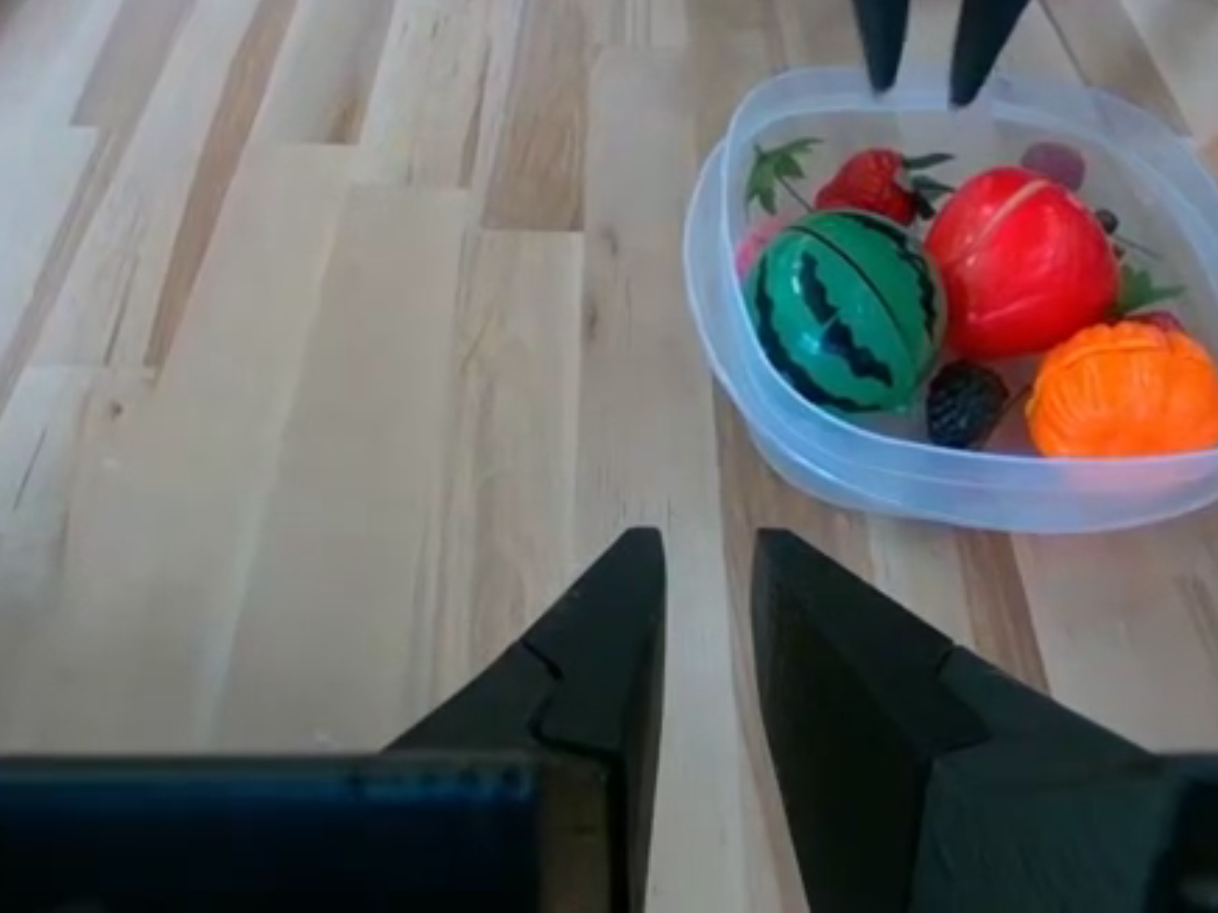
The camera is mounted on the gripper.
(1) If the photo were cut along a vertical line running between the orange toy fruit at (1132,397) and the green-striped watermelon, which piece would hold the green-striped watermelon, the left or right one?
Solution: left
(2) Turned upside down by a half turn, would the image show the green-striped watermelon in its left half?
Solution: yes
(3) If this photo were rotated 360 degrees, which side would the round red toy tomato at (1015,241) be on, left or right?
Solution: right
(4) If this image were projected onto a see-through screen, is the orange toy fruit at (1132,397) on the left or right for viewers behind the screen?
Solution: left
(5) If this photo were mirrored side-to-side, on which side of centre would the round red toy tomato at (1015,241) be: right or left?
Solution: left
